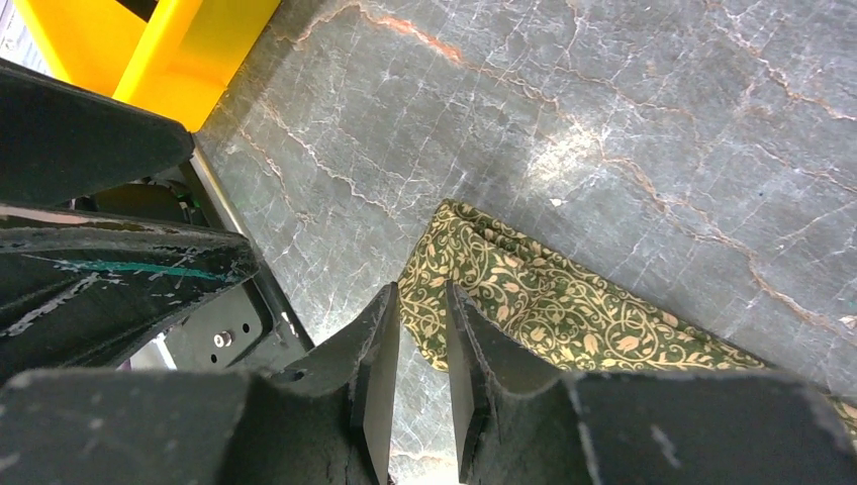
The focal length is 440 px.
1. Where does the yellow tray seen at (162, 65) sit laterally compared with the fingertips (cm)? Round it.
Left: 13 cm
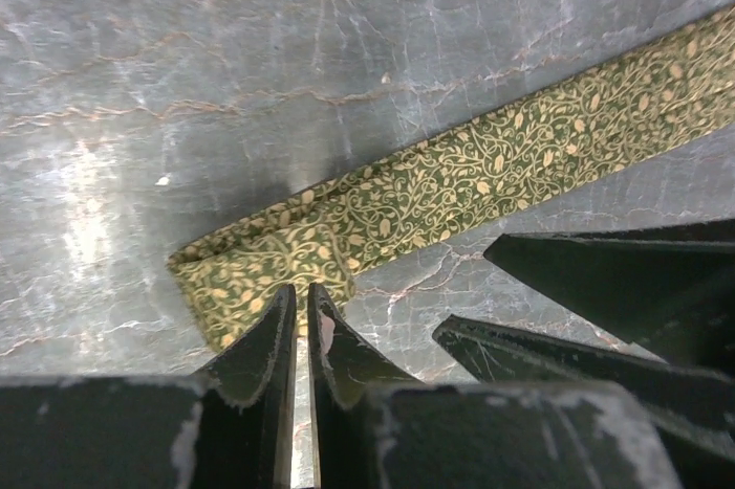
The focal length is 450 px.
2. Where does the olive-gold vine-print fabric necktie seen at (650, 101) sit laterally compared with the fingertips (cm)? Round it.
Right: 17 cm
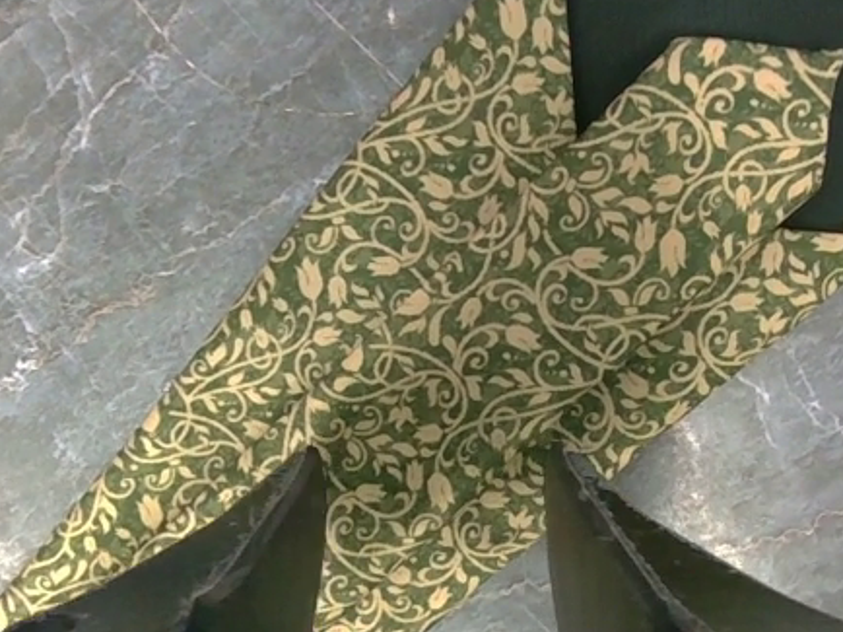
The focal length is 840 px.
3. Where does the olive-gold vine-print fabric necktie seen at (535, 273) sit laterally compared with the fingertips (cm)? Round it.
Right: 2 cm
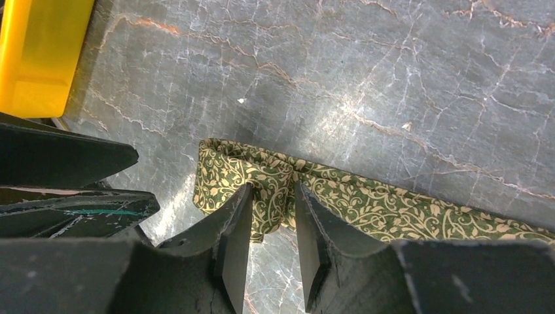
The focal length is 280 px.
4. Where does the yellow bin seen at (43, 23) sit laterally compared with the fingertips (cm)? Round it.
Left: 20 cm
